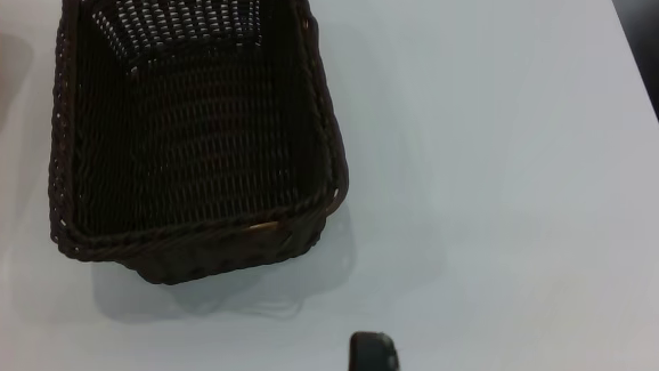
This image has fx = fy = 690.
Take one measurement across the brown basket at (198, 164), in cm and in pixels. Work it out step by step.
Real size ≈ 19.2 cm
Edge pixels: (52, 126), (331, 105)
Size in the image = √((331 − 52)² + (126 − 105)²) = 280 px
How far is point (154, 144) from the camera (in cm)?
57.7
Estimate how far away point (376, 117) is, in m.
0.597
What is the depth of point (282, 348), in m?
0.487
